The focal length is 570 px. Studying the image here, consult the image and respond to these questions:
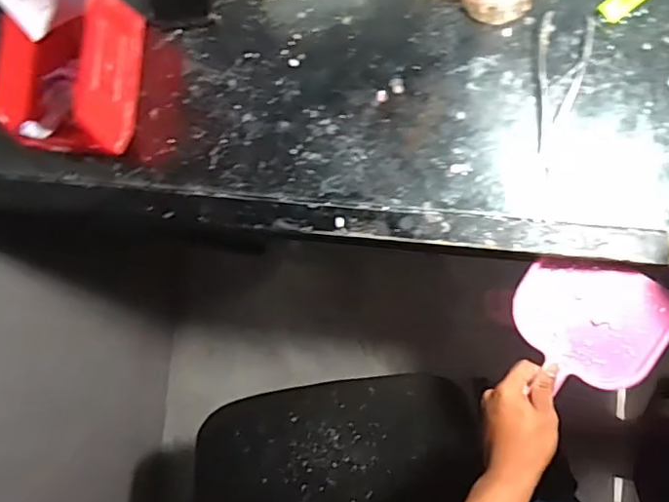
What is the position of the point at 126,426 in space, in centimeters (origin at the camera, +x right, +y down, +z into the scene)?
(-41.8, 36.2, 129.2)

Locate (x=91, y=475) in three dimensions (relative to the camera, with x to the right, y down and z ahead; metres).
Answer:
(-0.461, 0.436, 1.228)

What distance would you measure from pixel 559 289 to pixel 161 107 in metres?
0.494

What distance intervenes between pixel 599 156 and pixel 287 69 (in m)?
0.357

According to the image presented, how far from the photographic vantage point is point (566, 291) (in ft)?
1.990

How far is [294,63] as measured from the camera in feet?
2.137

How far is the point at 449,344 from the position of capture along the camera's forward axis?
1.215 meters

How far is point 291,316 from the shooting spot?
1.410m

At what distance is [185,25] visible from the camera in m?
0.681

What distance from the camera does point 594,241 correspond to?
1.835 feet

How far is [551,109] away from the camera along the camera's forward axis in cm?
57.7

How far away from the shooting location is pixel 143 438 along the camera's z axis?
1324mm

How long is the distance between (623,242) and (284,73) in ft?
1.354

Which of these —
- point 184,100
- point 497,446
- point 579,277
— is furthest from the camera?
point 184,100

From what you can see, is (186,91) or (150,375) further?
(150,375)

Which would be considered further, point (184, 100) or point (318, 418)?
point (318, 418)

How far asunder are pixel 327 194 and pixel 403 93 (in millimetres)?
140

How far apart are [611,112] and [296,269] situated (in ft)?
3.092

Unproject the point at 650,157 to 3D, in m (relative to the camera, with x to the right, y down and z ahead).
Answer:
(0.335, -0.100, 0.556)

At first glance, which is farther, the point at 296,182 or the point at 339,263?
the point at 339,263

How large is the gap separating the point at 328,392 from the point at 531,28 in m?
0.607

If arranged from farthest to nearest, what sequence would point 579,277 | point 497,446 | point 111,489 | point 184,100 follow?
point 111,489 > point 184,100 > point 579,277 > point 497,446

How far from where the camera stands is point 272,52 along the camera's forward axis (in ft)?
2.163
